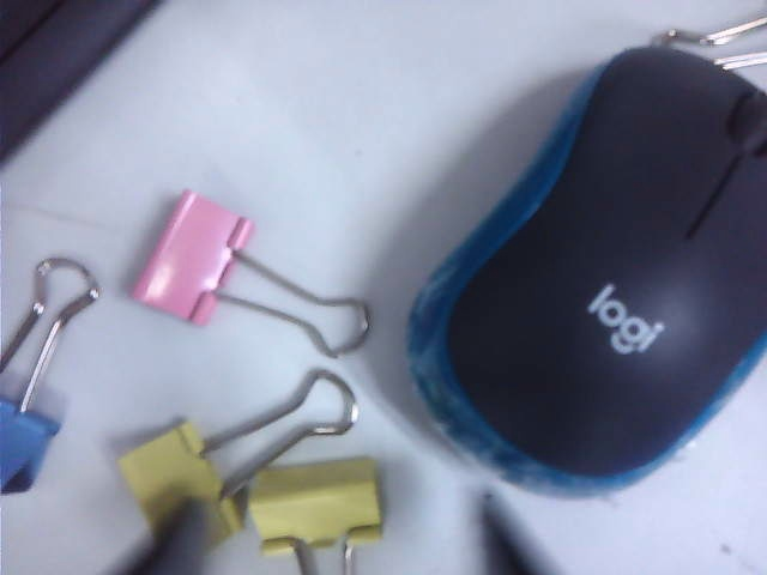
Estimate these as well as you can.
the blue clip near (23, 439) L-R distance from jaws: Left: 69 millimeters
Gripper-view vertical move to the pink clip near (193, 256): Up
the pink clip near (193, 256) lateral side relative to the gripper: Left
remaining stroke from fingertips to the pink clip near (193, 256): 40 millimeters
